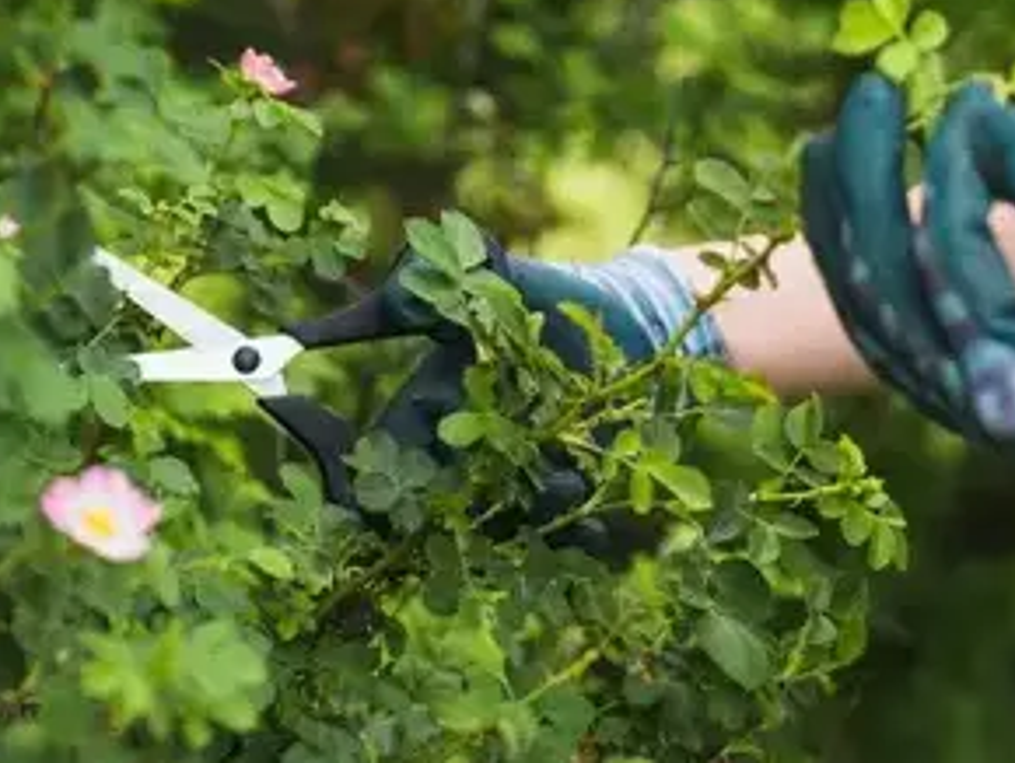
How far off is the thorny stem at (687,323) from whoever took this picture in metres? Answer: 1.7
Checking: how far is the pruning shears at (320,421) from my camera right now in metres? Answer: 1.8
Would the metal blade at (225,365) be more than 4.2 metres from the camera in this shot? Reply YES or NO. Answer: NO
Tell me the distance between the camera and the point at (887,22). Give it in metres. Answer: 1.7
